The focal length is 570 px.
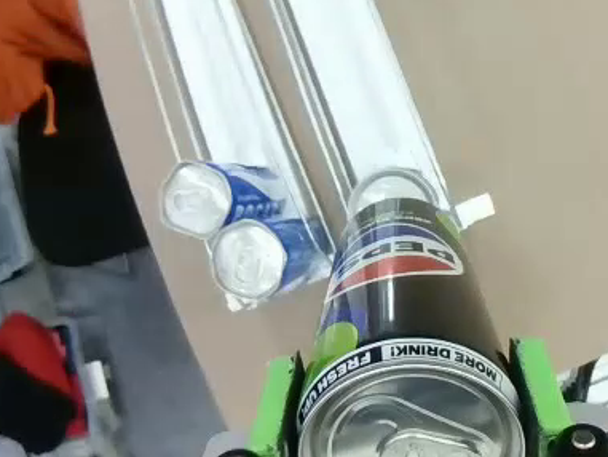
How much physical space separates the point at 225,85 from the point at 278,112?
5.8 cm

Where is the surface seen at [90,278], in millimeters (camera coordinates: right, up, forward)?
(-642, -149, 1647)

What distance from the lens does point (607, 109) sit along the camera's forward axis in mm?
434

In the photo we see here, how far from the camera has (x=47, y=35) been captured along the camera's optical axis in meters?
1.036

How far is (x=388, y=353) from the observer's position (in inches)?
4.75

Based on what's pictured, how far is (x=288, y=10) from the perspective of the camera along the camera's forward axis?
496 millimetres

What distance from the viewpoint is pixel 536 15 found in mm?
444

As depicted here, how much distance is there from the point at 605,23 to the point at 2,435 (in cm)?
170.7

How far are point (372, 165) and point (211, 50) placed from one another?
18.6 centimetres

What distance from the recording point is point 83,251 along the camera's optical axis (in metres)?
1.171

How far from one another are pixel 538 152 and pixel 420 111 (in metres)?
0.107

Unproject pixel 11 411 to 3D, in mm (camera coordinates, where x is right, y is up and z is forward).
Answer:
(-829, -500, 1425)

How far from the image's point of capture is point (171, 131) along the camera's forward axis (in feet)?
1.749

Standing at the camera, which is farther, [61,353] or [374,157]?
[61,353]

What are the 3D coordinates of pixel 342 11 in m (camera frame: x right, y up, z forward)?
(0.030, 0.189, 0.480)

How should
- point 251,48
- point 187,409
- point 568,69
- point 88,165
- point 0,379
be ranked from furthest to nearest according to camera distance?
1. point 187,409
2. point 0,379
3. point 88,165
4. point 251,48
5. point 568,69

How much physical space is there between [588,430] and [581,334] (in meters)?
0.398

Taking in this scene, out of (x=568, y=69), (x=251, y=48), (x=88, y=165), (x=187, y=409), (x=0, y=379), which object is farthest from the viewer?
(x=187, y=409)

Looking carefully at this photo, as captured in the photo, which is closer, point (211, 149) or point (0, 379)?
point (211, 149)

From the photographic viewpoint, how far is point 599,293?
44.4 cm

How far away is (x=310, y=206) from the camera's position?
499 millimetres

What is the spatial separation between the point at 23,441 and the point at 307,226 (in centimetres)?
141.5

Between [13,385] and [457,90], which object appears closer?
[457,90]
